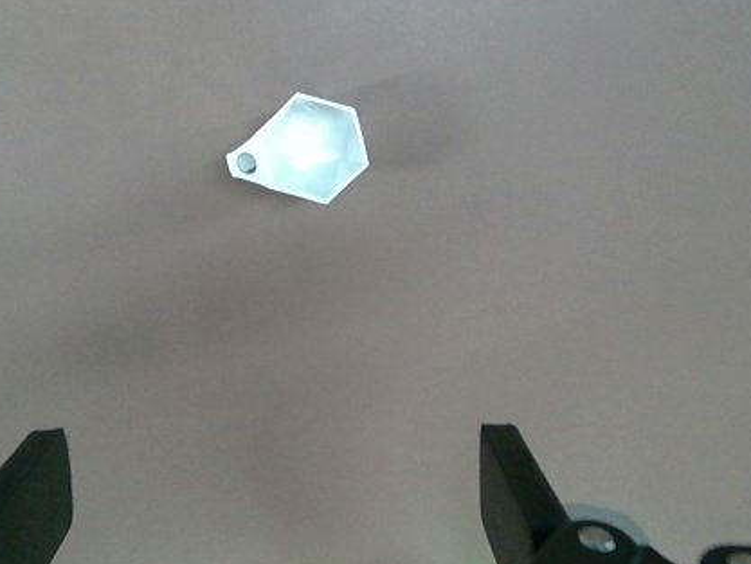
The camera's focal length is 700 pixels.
With the gripper opened to 0.2 meters, will the cup at pixel <303, 152> fit between the fingers?
Answer: yes
Please report the distance between the lens and the cup at pixel <303, 152>. Roughly is fine. Tell me briefly.
Answer: Roughly 0.62 meters from the viewpoint.
